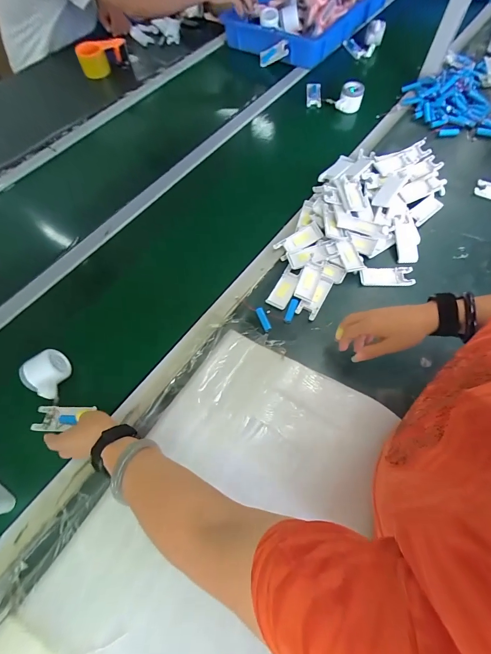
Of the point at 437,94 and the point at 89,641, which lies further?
the point at 437,94

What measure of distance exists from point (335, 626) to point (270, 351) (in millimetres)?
415

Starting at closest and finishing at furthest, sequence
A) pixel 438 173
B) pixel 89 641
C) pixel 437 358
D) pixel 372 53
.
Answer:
1. pixel 89 641
2. pixel 437 358
3. pixel 438 173
4. pixel 372 53

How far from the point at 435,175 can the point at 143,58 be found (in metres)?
0.990

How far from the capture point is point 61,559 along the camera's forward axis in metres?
0.423

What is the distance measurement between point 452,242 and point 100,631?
903mm

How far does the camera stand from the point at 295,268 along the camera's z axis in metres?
0.614

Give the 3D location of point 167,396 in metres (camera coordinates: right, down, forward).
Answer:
(-0.134, 0.120, 0.511)

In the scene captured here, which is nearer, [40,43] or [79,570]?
[79,570]

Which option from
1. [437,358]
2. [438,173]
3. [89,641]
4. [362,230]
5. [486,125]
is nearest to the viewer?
[89,641]

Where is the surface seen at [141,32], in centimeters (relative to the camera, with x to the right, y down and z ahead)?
(-36.9, -104.4, 105.3)

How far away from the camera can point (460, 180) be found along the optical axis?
70.3 cm

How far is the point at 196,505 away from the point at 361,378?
0.367m

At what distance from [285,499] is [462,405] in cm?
30.8

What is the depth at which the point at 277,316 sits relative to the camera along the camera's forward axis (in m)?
0.575

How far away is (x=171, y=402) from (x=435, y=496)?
412mm

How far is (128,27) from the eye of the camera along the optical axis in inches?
41.25

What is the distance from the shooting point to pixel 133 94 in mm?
950

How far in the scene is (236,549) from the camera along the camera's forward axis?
0.235 meters

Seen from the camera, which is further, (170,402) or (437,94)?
(437,94)

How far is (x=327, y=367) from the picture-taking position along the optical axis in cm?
55.9

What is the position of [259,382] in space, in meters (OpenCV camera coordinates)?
(0.024, 0.096, 0.512)

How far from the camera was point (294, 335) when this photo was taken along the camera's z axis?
0.567m
